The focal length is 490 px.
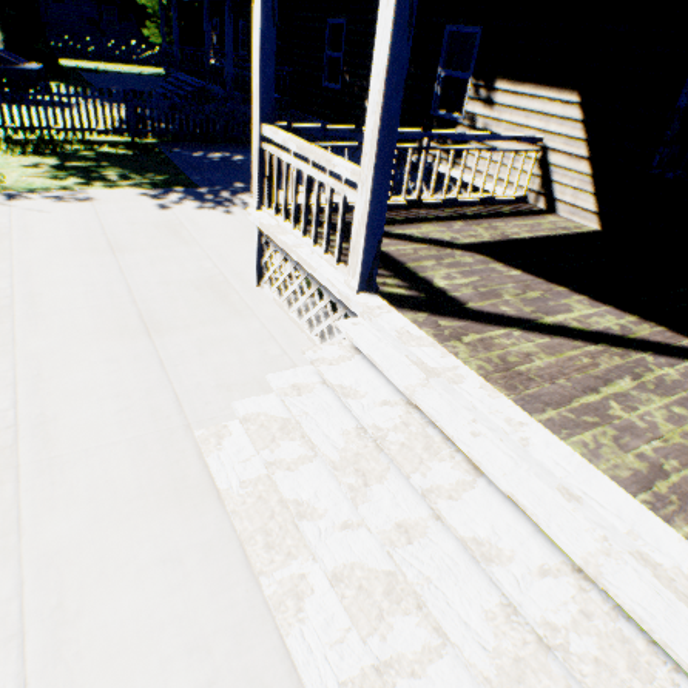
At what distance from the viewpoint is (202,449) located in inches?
152

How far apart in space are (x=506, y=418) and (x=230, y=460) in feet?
6.73

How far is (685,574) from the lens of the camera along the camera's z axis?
222 centimetres

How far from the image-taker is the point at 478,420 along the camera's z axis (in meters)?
3.18

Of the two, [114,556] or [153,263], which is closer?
[114,556]

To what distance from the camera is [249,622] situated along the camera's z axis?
115 inches

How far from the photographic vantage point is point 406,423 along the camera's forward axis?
134 inches

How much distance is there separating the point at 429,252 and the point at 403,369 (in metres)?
2.64

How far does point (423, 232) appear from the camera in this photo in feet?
21.4

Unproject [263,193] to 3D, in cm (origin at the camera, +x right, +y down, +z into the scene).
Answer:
(-100, -187, 621)

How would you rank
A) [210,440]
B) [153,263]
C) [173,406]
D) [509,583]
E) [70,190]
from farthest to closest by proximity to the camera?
1. [70,190]
2. [153,263]
3. [173,406]
4. [210,440]
5. [509,583]

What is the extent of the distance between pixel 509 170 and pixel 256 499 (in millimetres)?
6990

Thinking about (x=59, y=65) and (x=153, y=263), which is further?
(x=59, y=65)

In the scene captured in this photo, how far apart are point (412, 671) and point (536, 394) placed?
1968 millimetres

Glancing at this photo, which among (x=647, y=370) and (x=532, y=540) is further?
(x=647, y=370)

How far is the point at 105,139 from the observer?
13949 millimetres

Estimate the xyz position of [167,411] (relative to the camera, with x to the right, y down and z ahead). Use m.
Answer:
(-1.57, 0.60, 4.45)

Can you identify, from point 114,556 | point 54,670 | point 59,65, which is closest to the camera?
point 54,670

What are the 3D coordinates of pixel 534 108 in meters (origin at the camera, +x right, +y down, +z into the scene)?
(3.20, -3.93, 8.20)

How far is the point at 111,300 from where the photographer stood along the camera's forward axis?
6105 millimetres

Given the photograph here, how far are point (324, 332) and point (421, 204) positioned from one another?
116 inches

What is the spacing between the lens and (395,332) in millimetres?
3913

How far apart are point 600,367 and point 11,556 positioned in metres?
4.38
